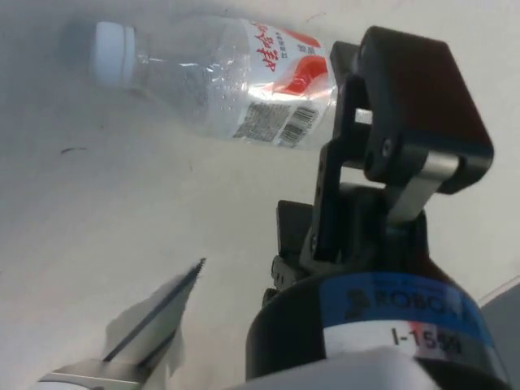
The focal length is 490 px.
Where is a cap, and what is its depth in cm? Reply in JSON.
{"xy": [112, 54], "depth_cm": 24.0}
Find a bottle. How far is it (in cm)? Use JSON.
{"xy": [253, 81], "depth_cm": 25.1}
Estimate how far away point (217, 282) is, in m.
0.455
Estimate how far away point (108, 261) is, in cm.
39.3
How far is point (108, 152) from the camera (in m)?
0.325
